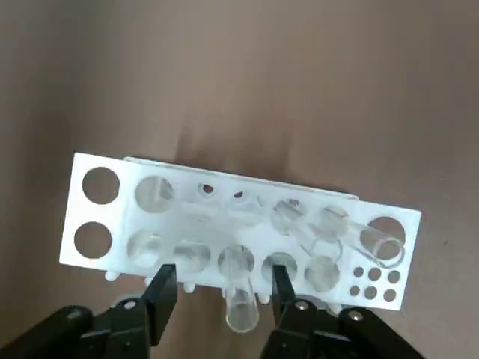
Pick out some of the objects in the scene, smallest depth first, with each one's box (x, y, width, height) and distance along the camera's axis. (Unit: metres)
clear plastic test tube: [222, 245, 37, 88], 0.140 m
clear plastic test tube: [276, 201, 67, 61], 0.179 m
clear plastic test tube: [318, 208, 87, 61], 0.191 m

